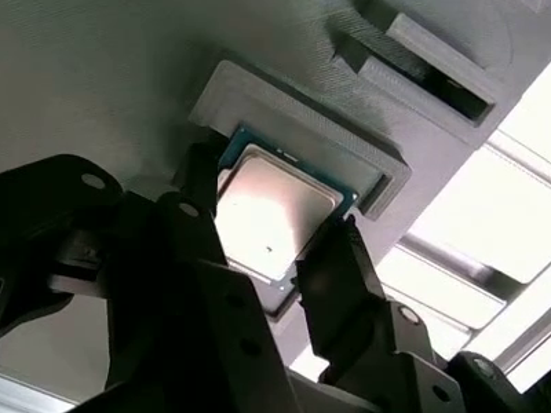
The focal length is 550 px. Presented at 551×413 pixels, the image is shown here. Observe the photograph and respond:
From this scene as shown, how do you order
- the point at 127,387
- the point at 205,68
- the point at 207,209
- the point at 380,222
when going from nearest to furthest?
the point at 127,387 < the point at 207,209 < the point at 205,68 < the point at 380,222

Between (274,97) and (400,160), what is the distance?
0.038 m

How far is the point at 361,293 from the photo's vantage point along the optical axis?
12.6 centimetres

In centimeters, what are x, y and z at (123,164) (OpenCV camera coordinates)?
(-4.3, -1.2, 15.1)

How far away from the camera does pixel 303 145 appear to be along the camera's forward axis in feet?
0.470

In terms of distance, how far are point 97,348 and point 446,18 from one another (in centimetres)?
14.6

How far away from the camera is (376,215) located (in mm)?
152

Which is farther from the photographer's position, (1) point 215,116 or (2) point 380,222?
(2) point 380,222

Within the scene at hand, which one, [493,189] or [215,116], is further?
[493,189]

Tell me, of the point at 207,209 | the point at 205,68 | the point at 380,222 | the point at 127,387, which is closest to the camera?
the point at 127,387

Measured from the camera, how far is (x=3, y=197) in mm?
91

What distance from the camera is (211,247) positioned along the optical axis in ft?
0.342

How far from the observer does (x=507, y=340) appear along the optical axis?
0.662 feet

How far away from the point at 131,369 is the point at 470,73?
9.4 cm

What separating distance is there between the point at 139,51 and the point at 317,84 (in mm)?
46

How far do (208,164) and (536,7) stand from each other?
8.8 centimetres

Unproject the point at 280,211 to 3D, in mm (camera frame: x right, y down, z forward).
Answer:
(1, 1, 147)

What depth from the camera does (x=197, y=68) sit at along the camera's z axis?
141 mm

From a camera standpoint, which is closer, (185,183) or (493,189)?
(185,183)

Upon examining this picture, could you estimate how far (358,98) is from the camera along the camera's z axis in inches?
5.82

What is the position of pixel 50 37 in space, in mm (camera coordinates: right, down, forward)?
(-56, -42, 135)

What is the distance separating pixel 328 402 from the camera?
0.085 metres
